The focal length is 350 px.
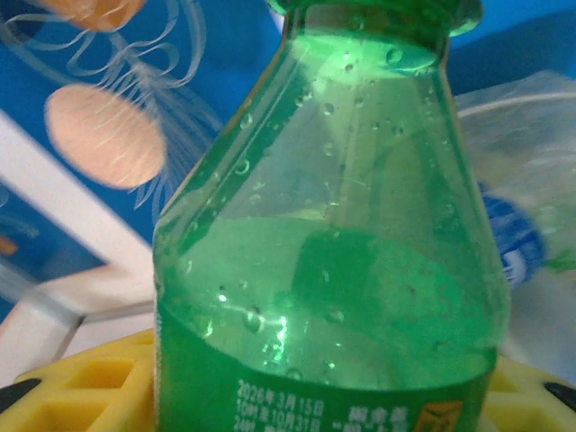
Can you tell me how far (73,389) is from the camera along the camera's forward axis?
61 millimetres

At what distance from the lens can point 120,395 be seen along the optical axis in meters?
0.062

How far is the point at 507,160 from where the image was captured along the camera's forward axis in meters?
0.311

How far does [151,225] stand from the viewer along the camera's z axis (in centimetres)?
62.8

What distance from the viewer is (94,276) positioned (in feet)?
2.543

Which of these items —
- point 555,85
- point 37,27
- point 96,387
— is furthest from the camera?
point 37,27

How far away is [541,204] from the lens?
0.319 meters

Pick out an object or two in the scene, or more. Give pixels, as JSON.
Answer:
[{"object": "green bottle", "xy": [324, 270]}]

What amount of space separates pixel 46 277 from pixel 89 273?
128 millimetres

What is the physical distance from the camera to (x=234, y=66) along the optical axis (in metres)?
0.404

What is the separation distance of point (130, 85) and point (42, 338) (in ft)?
2.393

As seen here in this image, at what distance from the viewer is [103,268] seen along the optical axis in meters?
0.746

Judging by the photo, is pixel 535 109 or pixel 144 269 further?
pixel 144 269

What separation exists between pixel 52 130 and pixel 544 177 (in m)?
0.599

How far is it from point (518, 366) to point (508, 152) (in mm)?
292

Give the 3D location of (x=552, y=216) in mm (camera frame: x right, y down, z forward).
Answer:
(240, 0, 316)

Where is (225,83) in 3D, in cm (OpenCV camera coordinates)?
(-7.2, -15.8, 42.0)

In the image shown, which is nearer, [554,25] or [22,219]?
[554,25]
